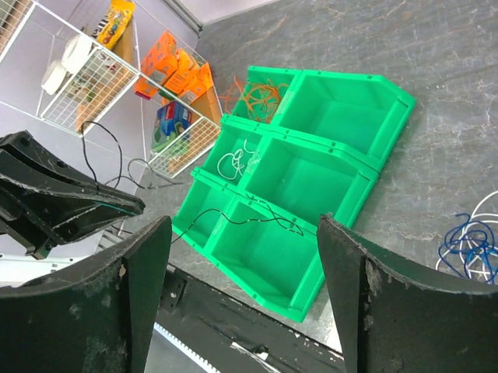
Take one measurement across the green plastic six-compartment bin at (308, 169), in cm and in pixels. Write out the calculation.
True size ≈ 35.9 cm
Edges: (231, 278), (338, 73)
Size in the image = √((338 − 231)² + (278 − 73)²) = 231 px
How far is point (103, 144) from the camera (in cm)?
84.3
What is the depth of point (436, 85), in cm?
45.5
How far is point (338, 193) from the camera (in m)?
0.49
